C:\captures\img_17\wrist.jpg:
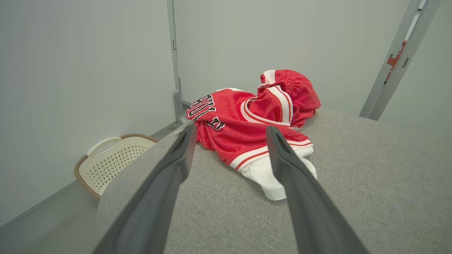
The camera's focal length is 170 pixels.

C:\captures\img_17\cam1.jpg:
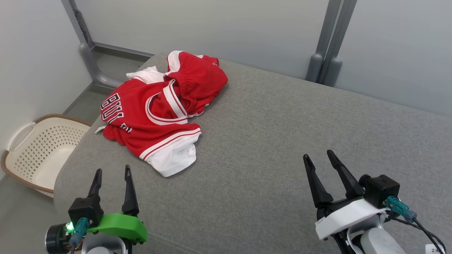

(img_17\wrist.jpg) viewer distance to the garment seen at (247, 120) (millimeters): 304
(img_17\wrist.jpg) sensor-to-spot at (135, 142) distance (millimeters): 686
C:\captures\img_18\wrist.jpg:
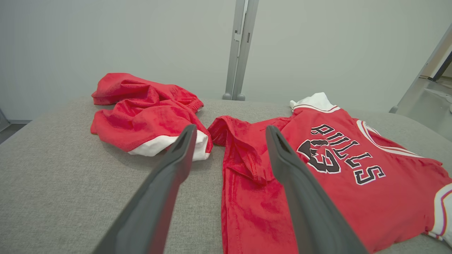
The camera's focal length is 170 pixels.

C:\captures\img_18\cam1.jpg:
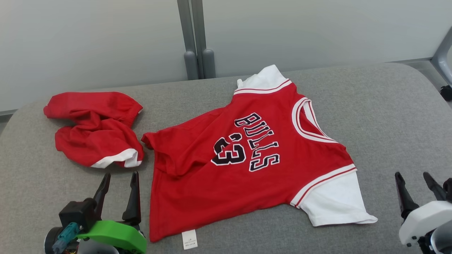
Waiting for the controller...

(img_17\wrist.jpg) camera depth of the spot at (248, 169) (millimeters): 243
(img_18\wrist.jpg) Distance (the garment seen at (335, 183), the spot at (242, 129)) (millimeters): 158
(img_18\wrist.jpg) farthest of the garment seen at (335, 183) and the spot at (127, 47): spot at (127, 47)
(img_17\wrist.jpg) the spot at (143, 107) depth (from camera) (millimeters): 709
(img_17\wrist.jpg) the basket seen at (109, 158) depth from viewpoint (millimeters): 626
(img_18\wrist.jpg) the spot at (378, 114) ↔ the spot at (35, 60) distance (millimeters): 1229
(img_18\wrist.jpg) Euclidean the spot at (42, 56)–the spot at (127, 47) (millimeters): 328
